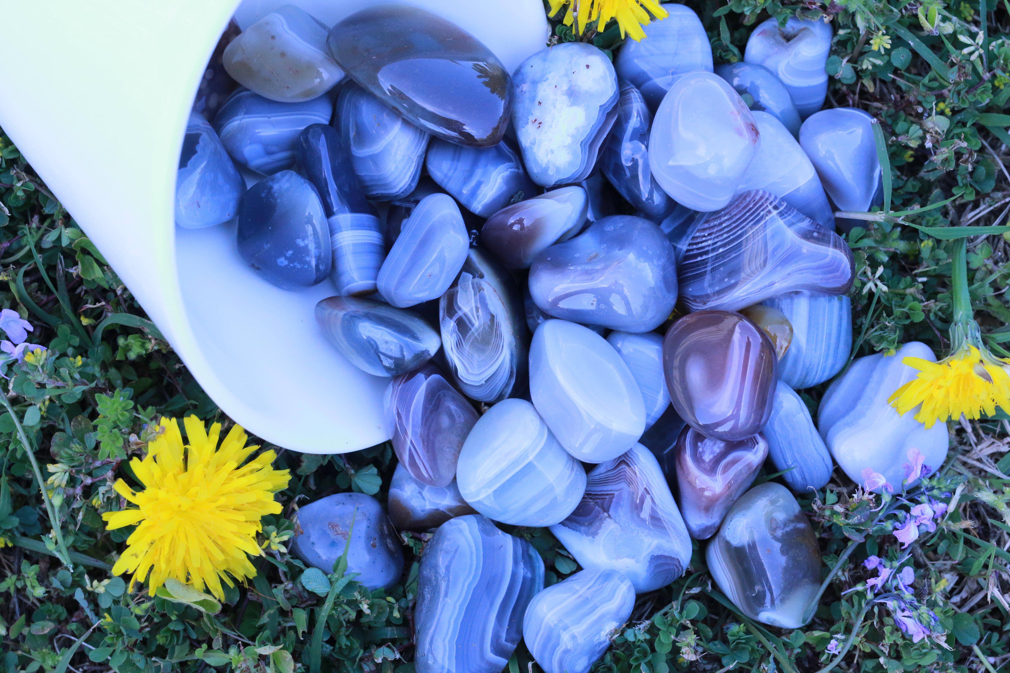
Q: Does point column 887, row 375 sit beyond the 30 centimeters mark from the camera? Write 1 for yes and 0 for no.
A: 0
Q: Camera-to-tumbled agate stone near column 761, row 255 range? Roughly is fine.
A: around 18 centimeters
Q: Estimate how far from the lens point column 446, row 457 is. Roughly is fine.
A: around 17 centimeters
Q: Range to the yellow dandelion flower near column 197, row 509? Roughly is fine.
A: around 15 centimeters
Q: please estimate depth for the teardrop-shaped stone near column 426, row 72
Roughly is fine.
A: around 17 centimeters
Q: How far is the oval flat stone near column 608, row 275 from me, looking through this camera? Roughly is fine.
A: around 17 centimeters
